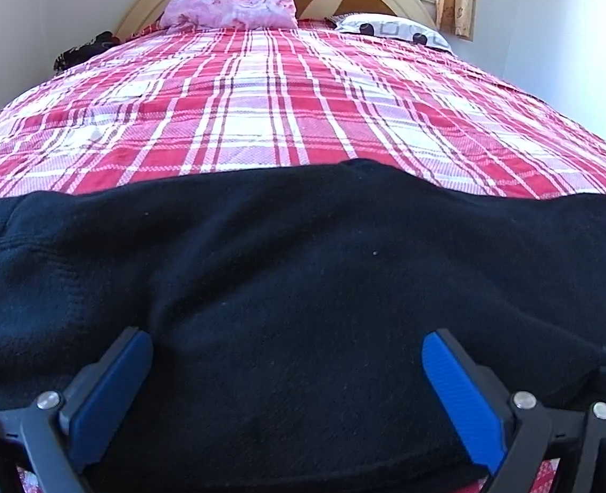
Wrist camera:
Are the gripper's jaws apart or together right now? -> The gripper is open, with its two jaws well apart.
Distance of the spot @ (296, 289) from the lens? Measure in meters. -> About 0.13 metres
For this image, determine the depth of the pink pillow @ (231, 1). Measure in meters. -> About 0.97 metres
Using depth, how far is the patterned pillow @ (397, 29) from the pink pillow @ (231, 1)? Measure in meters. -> About 0.76 metres
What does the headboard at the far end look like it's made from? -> Light-coloured wood
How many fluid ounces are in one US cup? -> There are 8 US fluid ounces in one US cup.
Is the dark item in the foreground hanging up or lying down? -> It is lying spread out on the bed.
